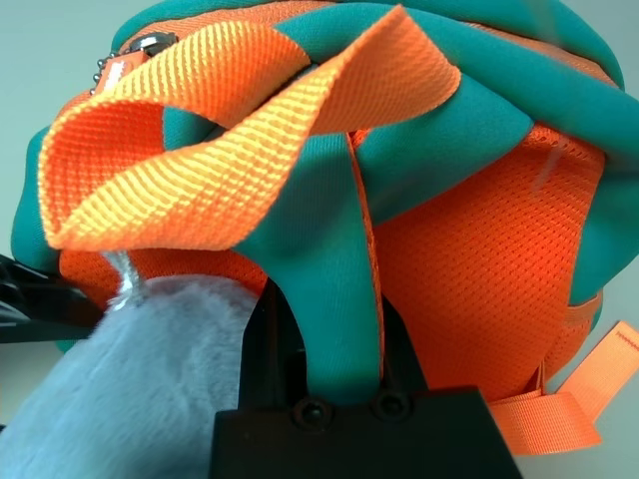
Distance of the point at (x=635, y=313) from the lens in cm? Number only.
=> 26.5
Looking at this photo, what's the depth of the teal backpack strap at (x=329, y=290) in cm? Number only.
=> 8.1
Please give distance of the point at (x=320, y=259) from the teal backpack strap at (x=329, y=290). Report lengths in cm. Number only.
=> 0.7
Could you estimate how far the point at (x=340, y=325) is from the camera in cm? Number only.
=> 8.2
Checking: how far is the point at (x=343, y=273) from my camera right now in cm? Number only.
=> 8.1
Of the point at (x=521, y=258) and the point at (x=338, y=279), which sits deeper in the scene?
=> point at (x=521, y=258)
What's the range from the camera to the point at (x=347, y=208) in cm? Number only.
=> 8.0
